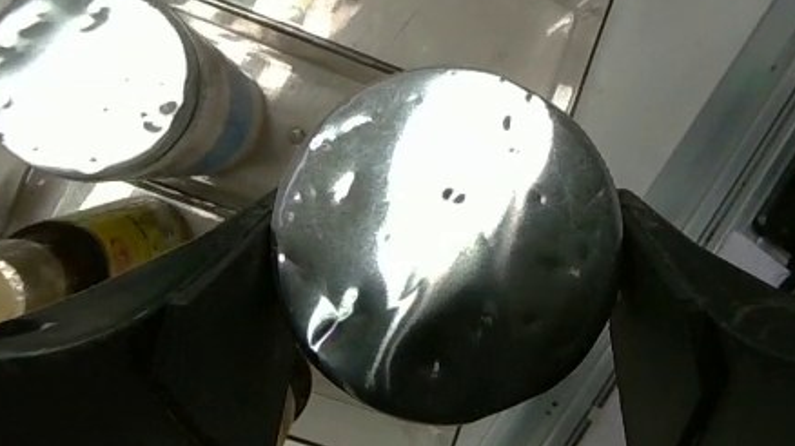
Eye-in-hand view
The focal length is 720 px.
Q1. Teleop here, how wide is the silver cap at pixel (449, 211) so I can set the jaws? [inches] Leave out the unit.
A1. 2.3

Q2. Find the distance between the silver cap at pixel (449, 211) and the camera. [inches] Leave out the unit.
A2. 4.6

